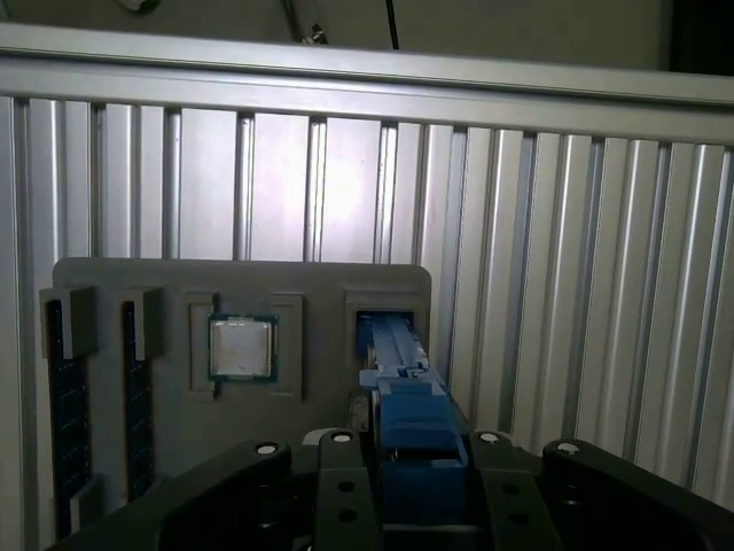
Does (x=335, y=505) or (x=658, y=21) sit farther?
(x=658, y=21)

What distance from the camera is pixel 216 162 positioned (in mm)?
245

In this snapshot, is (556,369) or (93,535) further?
(556,369)

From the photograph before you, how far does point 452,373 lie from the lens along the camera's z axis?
0.861ft

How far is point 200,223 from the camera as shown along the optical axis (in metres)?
0.247

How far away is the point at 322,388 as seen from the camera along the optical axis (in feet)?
0.825

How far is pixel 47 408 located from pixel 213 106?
194mm

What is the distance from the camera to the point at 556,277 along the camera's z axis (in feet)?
0.855

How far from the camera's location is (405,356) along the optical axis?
18.1 cm

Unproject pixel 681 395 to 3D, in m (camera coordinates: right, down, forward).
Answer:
(0.191, 0.070, 0.273)

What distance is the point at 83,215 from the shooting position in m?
0.245

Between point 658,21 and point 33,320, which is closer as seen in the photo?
point 33,320

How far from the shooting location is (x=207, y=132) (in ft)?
0.797

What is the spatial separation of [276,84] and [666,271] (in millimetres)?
247

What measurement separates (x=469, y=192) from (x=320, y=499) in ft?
0.664

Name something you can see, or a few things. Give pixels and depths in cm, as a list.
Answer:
- disk (401, 392): 14.4 cm
- holder (311, 288): 24.6 cm
- square silver processor chip (242, 348): 23.8 cm

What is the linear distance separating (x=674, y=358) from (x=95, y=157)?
0.352 metres

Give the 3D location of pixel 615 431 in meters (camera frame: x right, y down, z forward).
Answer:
(0.150, 0.091, 0.272)
